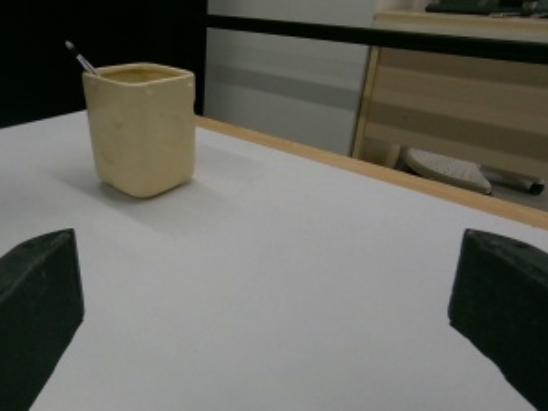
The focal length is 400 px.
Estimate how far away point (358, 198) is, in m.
0.400
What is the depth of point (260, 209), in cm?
37.3
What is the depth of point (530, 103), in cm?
116.7
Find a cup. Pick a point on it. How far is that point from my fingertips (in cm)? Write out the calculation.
Where the fingertips would meet: pixel (260, 249), depth ≈ 11.2 cm
Cup: pixel (139, 97), depth ≈ 32.6 cm
Ahead = object depth - fingertip depth = 32.6 - 11.2 = 21.4 cm
Right of the fingertips ≈ -8.2 cm
Down from the fingertips ≈ -10.9 cm
Distance = √(ahead² + right² + down²) = √(21.4² + (-8.2)² + (-10.9)²) = 25.4 cm
